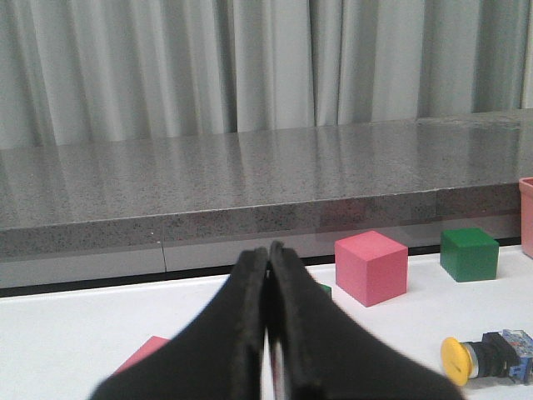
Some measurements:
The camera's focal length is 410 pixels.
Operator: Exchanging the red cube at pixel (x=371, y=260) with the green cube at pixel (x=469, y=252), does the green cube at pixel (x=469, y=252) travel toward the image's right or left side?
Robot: left
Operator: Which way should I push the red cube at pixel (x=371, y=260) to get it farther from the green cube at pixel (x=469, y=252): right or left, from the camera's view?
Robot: left
